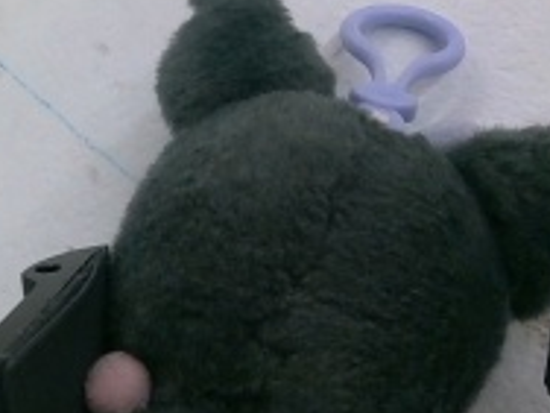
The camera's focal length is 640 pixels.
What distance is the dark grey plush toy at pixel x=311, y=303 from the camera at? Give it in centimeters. 8.9 cm
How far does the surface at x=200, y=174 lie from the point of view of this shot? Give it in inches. 3.5 in
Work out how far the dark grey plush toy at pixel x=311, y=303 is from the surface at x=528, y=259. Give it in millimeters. 34 mm
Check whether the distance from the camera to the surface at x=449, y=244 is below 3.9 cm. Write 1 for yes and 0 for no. 0
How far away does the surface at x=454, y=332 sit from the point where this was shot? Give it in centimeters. 8.9 cm
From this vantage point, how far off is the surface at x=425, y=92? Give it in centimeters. 14.8 cm
